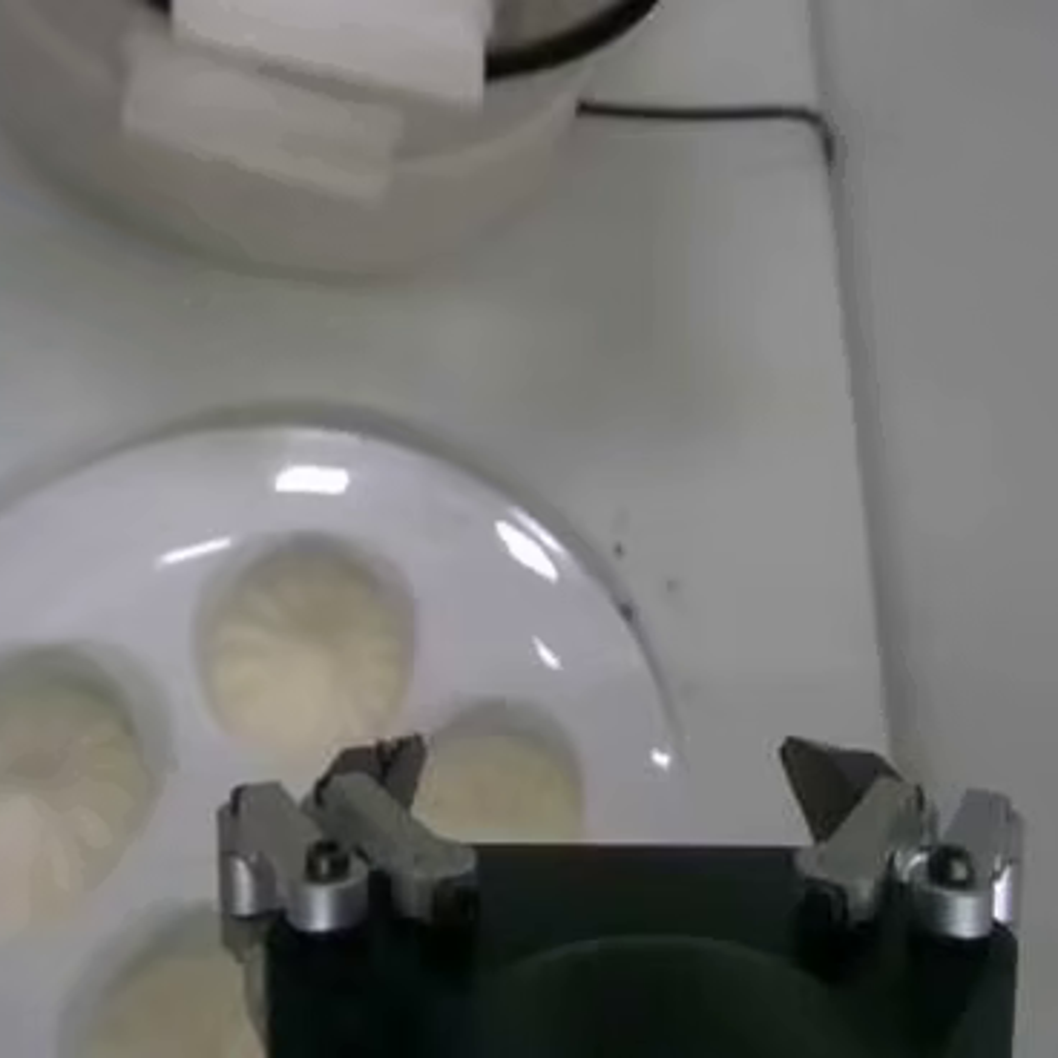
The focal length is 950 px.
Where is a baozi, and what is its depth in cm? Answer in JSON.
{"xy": [309, 639], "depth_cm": 37.6}
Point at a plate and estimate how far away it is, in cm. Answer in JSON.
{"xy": [582, 622], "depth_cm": 41.5}
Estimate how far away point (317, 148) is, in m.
0.297
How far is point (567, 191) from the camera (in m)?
0.480
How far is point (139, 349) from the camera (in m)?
0.386
